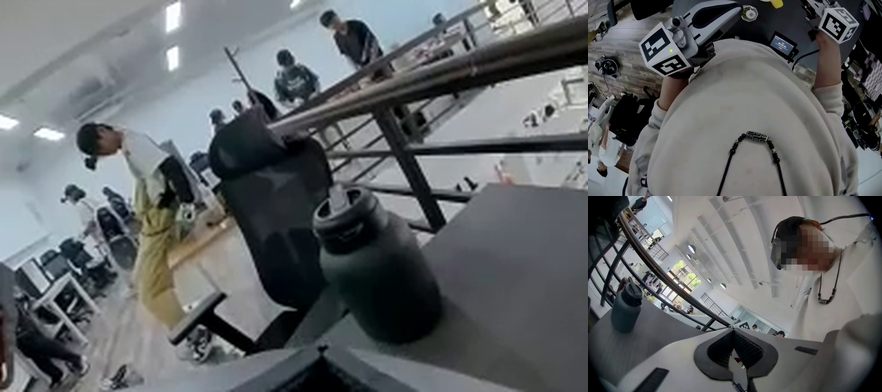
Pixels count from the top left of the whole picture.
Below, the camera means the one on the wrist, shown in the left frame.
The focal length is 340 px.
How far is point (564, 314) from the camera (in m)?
0.35
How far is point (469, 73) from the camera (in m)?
0.66
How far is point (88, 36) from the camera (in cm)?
189.4
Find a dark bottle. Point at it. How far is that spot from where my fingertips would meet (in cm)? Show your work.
Where the fingertips would meet: pixel (305, 351), depth ≈ 10.7 cm
Dark bottle: pixel (379, 264), depth ≈ 40.9 cm
Forward = object depth − fingertip depth = 40.9 − 10.7 = 30.2 cm
Right of the fingertips ≈ 7.1 cm
Down from the fingertips ≈ 3.7 cm
Distance = √(forward² + right² + down²) = √(30.2² + 7.1² + 3.7²) = 31.2 cm
